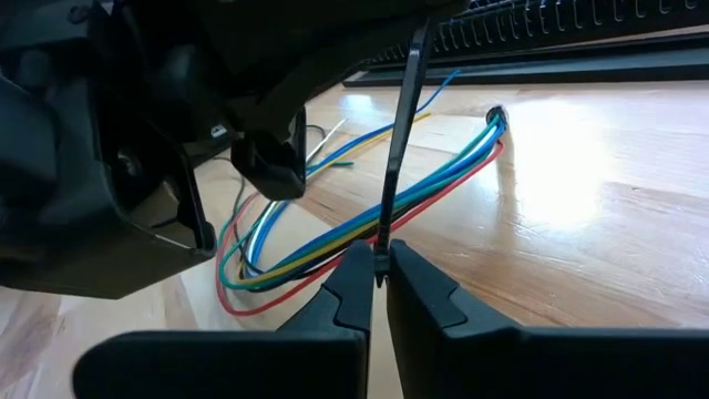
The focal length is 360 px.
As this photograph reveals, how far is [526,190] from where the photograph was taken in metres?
0.18

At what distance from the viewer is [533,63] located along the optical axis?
11.40 inches

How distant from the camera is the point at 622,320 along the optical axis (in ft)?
0.37

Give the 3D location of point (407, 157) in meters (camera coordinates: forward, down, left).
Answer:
(0.252, -0.028, -0.037)

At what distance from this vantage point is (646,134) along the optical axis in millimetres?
177

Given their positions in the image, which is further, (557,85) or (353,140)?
(353,140)

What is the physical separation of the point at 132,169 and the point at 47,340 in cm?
23.3

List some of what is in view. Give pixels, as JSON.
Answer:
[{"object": "cables", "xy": [366, 226]}, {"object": "ziptie", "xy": [401, 133]}]

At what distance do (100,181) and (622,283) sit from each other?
157 mm

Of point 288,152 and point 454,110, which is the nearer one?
point 288,152

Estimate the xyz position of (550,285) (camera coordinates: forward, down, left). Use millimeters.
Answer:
(132, 32, -72)

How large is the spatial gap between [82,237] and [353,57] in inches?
3.56

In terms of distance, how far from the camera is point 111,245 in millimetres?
79

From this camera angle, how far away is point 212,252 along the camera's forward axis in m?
0.11

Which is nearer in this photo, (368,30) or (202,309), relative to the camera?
(368,30)

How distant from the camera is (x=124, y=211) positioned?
78 millimetres

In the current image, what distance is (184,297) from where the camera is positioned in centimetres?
21.8

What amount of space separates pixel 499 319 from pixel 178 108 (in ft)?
0.33
